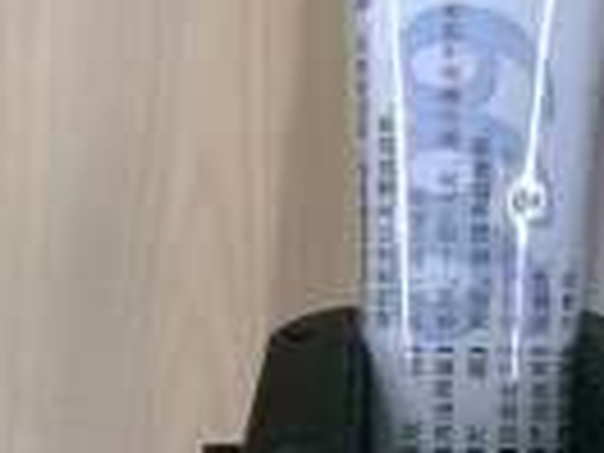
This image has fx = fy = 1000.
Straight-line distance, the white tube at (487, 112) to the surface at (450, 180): 0.7 cm.
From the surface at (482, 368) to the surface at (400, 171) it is 1.9 cm.
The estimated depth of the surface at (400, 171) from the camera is 8.9 cm.
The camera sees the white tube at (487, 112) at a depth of 8.7 cm.
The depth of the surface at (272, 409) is 8.4 cm.
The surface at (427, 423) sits 9.0 cm from the camera.
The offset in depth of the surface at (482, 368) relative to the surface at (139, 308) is -18.4 cm.
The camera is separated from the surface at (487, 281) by 8.8 cm.
